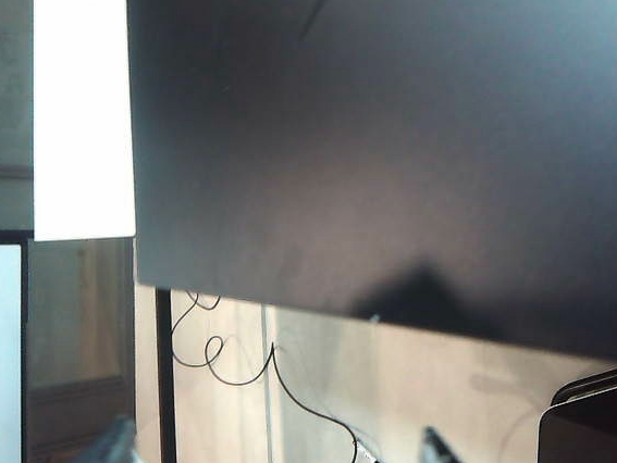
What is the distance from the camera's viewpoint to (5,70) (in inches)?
83.06

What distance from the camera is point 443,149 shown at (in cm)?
10.3

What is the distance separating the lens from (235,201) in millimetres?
177

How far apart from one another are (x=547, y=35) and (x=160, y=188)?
0.613 ft

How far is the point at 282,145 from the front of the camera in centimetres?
15.2

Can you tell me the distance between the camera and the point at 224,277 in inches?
7.24

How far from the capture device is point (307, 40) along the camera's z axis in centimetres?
14.0

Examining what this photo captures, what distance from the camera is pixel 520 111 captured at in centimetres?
8.9

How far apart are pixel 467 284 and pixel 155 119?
185 millimetres

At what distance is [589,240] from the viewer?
8.0cm

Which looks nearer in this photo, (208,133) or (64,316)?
(208,133)

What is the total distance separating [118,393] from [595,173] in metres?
2.630

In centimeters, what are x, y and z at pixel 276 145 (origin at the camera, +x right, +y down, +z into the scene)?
(-1.0, -2.7, 15.4)

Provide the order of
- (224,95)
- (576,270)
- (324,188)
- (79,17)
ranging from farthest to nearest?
(79,17), (224,95), (324,188), (576,270)

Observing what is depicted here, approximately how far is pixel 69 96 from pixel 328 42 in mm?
435

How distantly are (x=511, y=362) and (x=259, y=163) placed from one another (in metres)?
0.346

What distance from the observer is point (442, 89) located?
10.3 centimetres

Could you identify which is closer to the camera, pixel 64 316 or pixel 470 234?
pixel 470 234

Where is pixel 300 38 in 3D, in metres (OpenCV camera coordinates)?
(-0.002, -0.055, 0.142)

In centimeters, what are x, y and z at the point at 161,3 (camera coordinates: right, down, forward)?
(-6.6, -10.3, 22.6)

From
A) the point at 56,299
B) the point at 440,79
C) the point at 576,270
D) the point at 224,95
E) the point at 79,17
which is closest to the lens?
the point at 576,270

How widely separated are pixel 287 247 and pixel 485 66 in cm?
7.7

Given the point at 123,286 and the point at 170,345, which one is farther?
the point at 123,286
